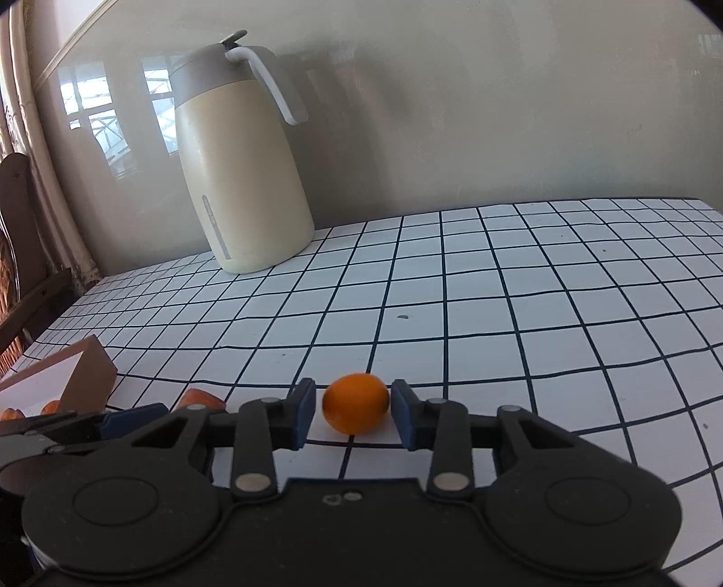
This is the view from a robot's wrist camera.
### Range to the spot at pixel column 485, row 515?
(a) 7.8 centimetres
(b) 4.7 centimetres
b

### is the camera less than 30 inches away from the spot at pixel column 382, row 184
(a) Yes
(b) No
a

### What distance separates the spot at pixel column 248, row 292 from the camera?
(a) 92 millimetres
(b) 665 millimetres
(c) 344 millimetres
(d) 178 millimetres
c

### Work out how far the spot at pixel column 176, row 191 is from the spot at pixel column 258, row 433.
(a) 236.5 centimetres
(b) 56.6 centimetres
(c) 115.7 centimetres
b

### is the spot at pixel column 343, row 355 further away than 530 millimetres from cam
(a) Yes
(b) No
b

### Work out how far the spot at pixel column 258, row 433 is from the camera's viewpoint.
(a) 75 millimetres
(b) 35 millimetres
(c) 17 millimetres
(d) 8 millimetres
a

